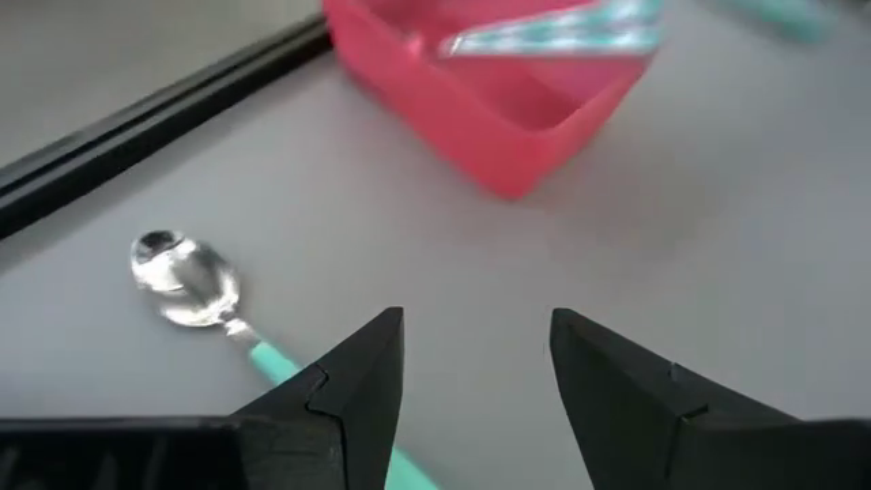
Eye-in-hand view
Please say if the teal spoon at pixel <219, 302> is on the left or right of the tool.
Left
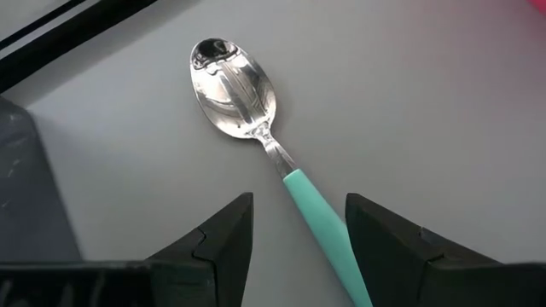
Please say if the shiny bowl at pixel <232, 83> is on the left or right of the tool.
Left
